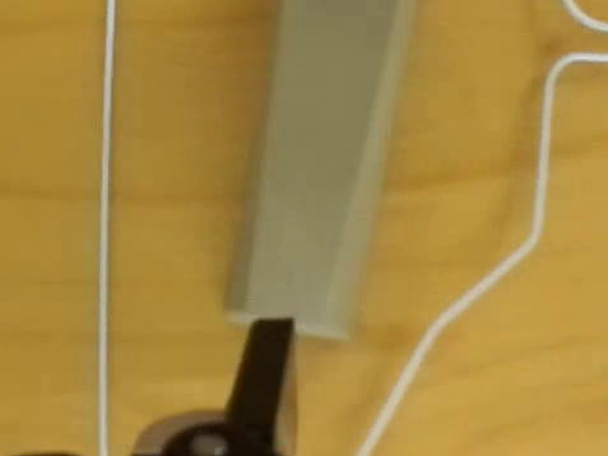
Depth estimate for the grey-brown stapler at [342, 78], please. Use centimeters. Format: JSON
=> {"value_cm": 24.7}
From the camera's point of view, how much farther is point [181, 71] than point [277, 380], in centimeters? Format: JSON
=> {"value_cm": 13.0}
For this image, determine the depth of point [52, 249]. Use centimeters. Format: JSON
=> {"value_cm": 27.3}
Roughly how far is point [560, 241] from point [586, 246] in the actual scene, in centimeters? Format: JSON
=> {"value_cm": 0.8}
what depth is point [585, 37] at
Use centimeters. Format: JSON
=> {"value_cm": 25.9}
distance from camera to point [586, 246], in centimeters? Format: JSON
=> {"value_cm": 26.5}
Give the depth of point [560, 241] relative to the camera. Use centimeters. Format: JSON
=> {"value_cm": 26.5}
